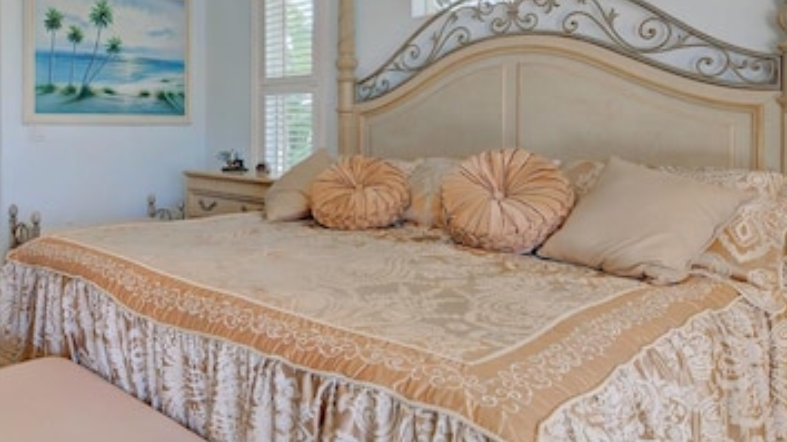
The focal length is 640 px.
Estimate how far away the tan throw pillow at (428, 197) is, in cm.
273.4
